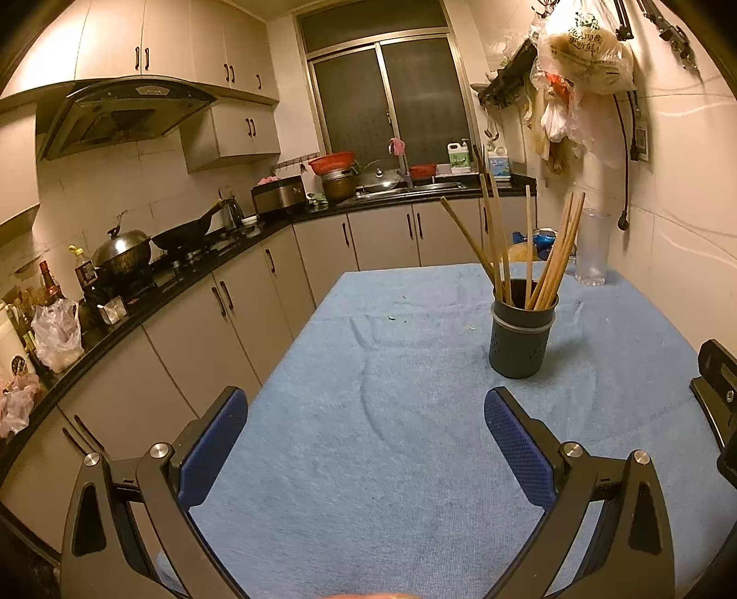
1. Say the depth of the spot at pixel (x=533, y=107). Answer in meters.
Around 0.857 m.
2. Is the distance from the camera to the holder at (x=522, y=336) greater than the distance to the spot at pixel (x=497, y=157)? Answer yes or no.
no
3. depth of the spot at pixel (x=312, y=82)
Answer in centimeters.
The camera is 164.3 cm from the spot at pixel (x=312, y=82).
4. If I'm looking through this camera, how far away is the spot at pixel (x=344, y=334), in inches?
The camera is 18.7 in from the spot at pixel (x=344, y=334).
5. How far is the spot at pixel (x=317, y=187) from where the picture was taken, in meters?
Approximately 2.009 m.
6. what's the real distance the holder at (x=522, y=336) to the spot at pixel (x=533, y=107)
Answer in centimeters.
~122.4 cm
